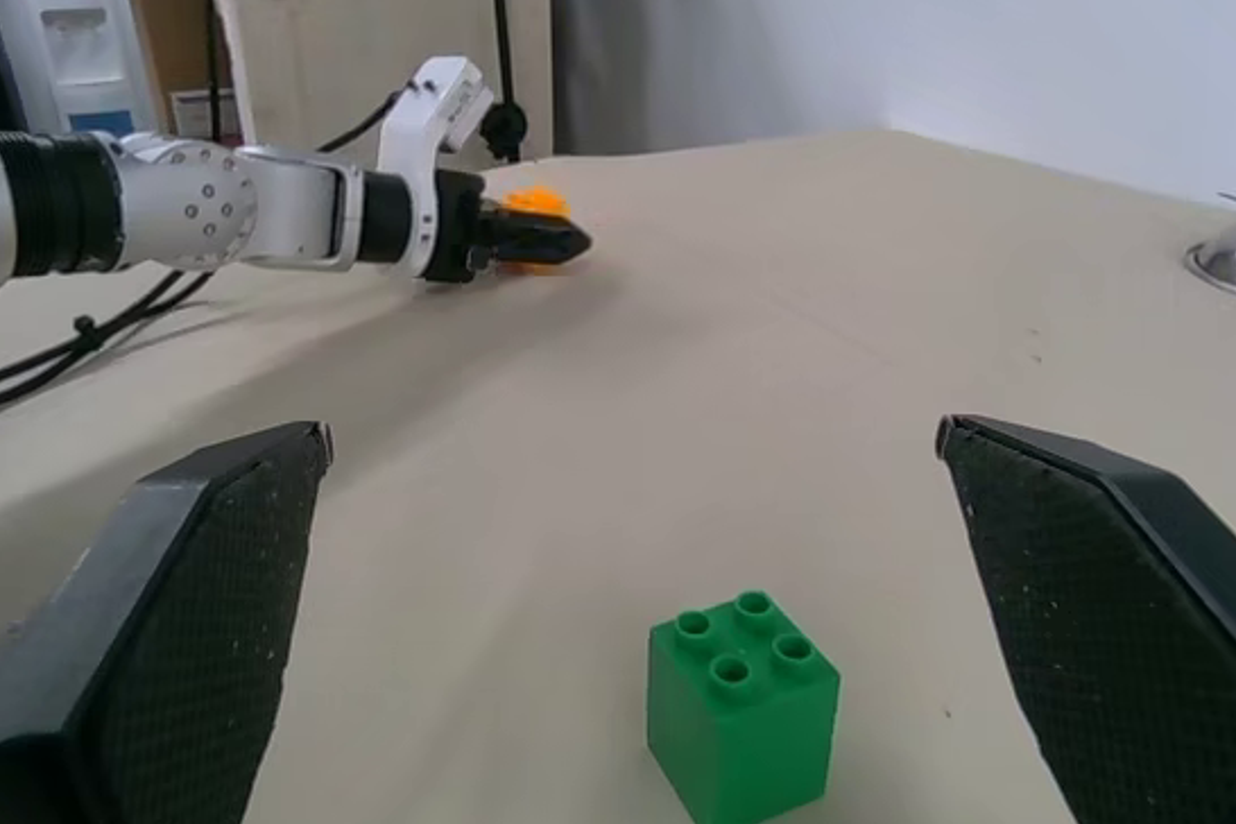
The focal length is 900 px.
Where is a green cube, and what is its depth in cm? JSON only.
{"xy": [745, 714], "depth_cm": 17.5}
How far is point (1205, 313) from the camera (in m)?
0.46
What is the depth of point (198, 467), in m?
0.08
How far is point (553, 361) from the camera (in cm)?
41.8
